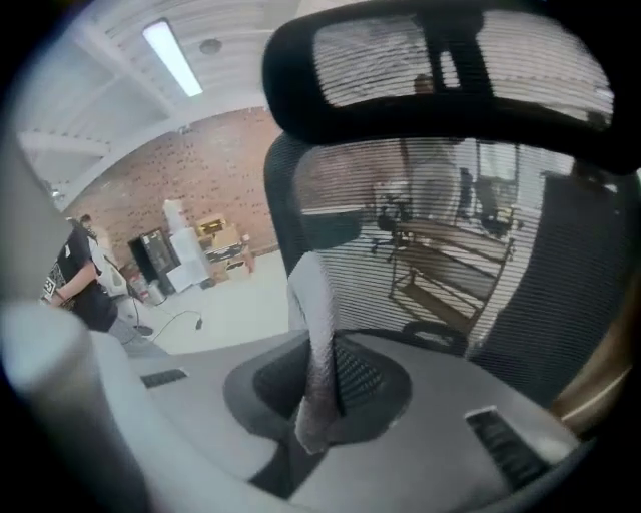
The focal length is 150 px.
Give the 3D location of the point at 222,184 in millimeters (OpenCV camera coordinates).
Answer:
(-1381, -978, 1794)

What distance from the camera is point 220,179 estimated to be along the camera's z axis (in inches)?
69.22

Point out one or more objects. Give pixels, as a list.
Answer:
- cloth (316, 330)

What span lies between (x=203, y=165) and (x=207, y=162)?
0.230 feet

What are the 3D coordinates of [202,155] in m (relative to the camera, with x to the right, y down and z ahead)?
(-1.631, -1.360, 1.545)

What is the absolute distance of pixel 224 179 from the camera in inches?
70.11

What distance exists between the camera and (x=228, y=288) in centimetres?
170.1

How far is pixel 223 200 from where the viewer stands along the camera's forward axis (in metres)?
1.874

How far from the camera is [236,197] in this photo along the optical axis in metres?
1.926

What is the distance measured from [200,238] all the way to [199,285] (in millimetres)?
652

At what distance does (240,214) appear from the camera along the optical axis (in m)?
2.030

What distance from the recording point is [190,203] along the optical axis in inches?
67.29

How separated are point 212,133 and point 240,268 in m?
1.909

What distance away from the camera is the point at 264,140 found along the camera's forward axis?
1.752m

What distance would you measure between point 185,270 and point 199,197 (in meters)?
1.035
